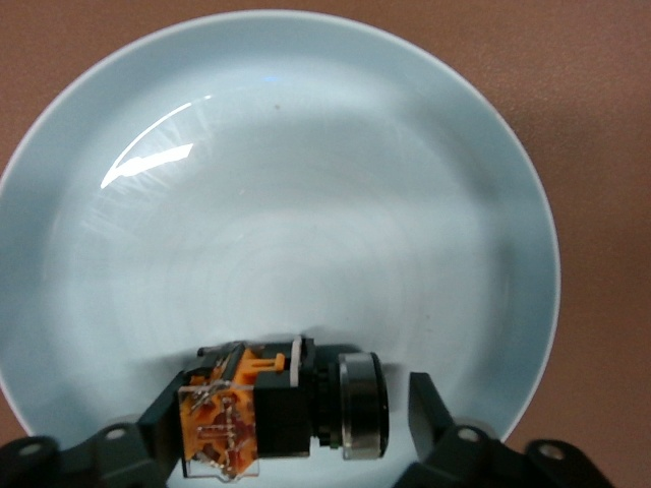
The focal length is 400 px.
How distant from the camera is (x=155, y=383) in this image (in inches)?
5.67

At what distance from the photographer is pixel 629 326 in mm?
161

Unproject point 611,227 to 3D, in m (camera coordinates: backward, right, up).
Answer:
(-0.151, 0.109, 0.008)

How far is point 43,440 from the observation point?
0.103 m

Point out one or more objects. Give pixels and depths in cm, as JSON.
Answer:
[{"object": "orange switch", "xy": [276, 408], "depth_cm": 12.2}]

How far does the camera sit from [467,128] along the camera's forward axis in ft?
0.412

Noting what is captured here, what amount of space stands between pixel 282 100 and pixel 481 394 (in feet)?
0.423

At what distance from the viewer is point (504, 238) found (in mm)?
137

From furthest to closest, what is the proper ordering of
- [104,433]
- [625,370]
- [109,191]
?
[625,370], [109,191], [104,433]

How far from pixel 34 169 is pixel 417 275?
0.412ft

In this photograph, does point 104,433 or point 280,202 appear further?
point 280,202

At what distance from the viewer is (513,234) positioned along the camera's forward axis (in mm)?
136

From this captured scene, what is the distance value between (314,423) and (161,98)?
113 mm

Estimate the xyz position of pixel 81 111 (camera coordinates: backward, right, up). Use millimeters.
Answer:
(-113, -71, 40)

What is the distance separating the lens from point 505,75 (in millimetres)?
135

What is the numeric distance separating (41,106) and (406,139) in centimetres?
11.9

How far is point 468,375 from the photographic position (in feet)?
0.495
